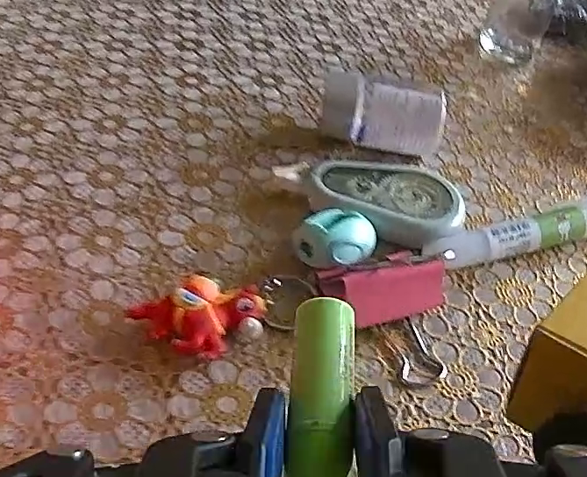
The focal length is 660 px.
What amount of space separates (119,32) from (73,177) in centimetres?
15.4

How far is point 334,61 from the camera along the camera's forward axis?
0.44m

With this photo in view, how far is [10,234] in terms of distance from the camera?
0.969 feet

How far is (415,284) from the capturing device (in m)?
0.28

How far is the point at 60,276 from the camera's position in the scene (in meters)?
0.28

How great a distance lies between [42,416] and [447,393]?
16.5 centimetres

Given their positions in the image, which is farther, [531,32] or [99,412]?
[531,32]

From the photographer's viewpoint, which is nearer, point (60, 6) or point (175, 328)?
point (175, 328)

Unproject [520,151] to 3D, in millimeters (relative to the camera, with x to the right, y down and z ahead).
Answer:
(145, -56, 402)

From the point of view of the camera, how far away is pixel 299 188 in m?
0.33

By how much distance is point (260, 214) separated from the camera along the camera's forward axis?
12.89 inches

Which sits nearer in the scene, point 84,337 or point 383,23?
point 84,337

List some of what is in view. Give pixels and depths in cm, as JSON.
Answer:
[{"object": "tabletop", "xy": [115, 120], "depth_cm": 36.6}, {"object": "green tube", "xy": [319, 426], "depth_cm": 14.3}]

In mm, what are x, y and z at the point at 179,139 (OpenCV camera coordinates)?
(-64, -55, 361)

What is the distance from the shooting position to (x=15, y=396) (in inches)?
9.36

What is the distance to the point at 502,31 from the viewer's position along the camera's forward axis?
1.564ft

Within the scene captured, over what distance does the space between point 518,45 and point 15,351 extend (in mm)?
421

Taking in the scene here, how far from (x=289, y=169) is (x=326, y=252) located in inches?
2.47
